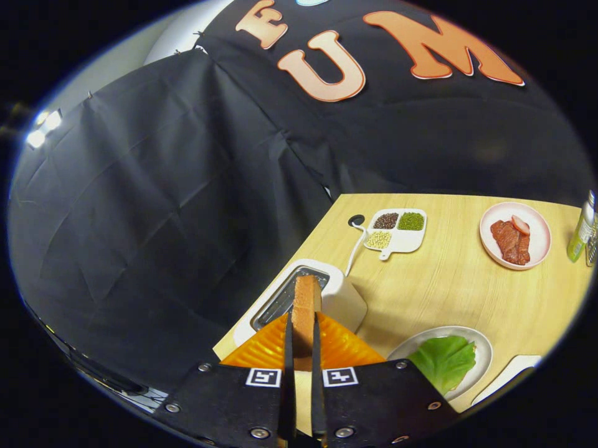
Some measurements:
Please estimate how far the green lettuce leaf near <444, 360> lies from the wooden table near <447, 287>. About 0.166m apart.
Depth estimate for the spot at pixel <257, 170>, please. Depth: 0.910m.
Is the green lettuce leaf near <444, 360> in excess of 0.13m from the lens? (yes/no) Yes.
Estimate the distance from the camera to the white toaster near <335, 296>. About 0.257m.
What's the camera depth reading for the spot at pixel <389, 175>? Its depth is about 0.738m.
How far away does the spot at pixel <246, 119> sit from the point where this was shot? 0.798m, roughly.
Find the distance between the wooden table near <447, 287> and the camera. Roughly 0.293m from the viewpoint.
